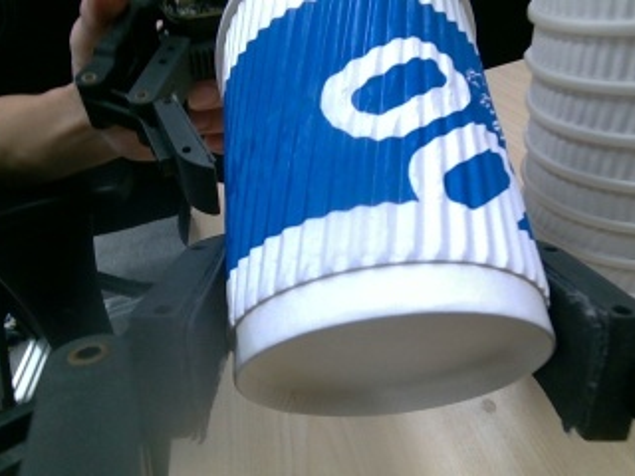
how far away is the surface at column 110, row 96 from the camera in this shot
A) 16.0 cm
B) 6.6 cm
C) 10.3 cm
D) 4.2 cm
A
how far away is the surface at column 538, row 70 from the camera in this shot
A) 28.8 cm
B) 60.9 cm
C) 13.6 cm
D) 6.5 cm
C
how far away is the surface at column 522, row 429 from the camera in this shot
A) 31.3 cm
B) 17.9 cm
C) 54.9 cm
B
how far away is the surface at column 175, row 379 from the camera in this shot
A) 22.8 cm
B) 3.3 cm
C) 6.3 cm
D) 12.0 cm
C
how far away is the surface at column 94, row 104 from the camera in this shot
A) 4.3 cm
B) 16.1 cm
C) 8.3 cm
B
how far away is the surface at column 288, row 199 from the camera in this shot
A) 10.2 cm
B) 6.1 cm
C) 28.5 cm
D) 17.0 cm
B
What is the distance between the camera and the surface at column 556, row 106?
A) 13.3 cm
B) 6.9 cm
A
